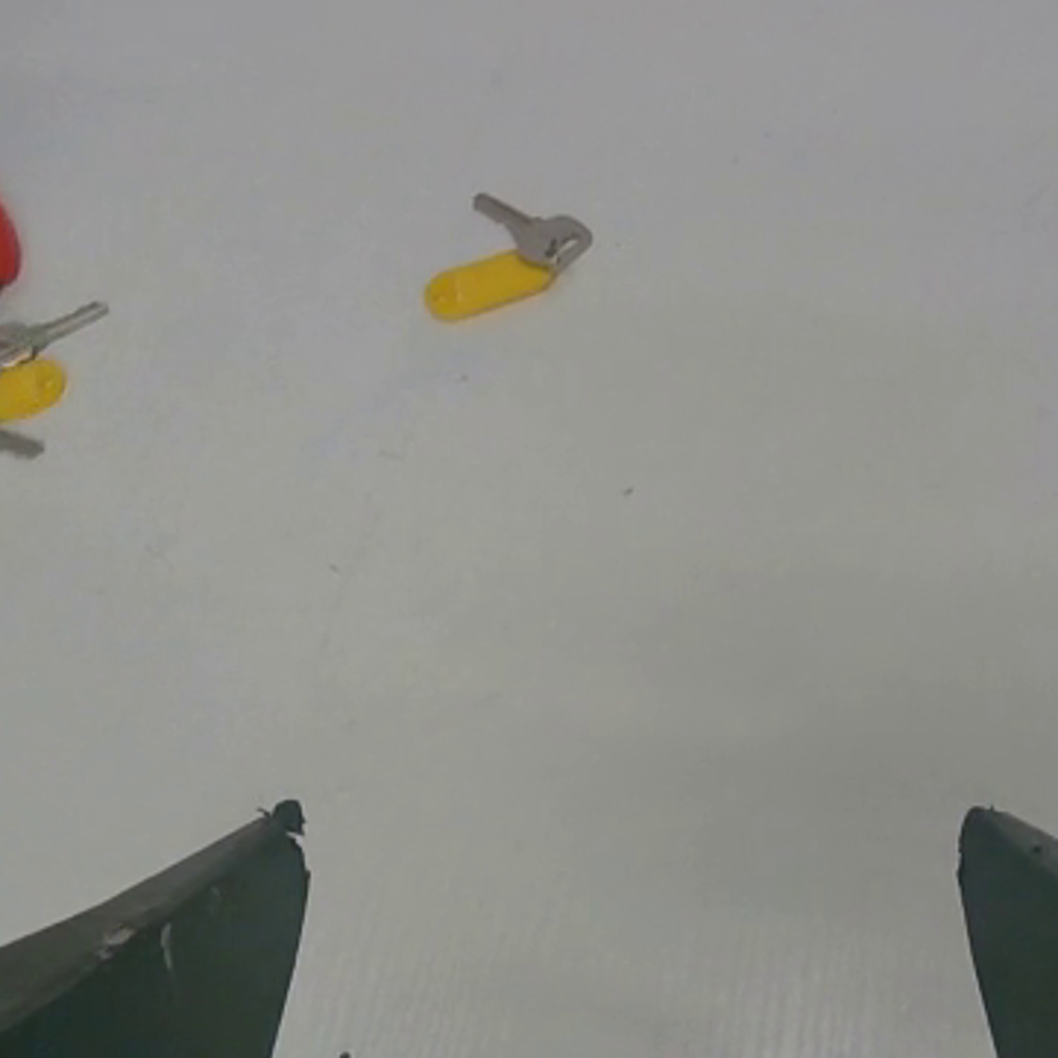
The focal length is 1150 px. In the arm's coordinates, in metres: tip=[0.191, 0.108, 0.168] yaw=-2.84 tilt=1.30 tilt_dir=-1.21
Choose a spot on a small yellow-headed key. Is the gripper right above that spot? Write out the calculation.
Small yellow-headed key: pixel (482, 285)
Where the gripper would land: (761, 1013)
Offset right in the picture ≈ -0.086 m
Offset up in the picture ≈ 0.248 m
Picture right, in the arm's axes = (cos(yaw), sin(yaw)) = (cos(-2.84), sin(-2.84)) = (-0.955, -0.297)
Picture up, in the arm's axes = (-sin(yaw), cos(yaw)) = (0.297, -0.955)
Move = offset right × picture right + offset up × picture up = -0.086 × (-0.955, -0.297) + 0.248 × (0.297, -0.955) = (0.156, -0.211) m
Goal = tip + move = (0.191, 0.108) + (0.156, -0.211) = (0.347, -0.103) m
Length of the move = √(0.156² + (-0.211)²) = 0.262 m
Lined up (within 0.02 m)? 0.262 ≥ 0.02, so no
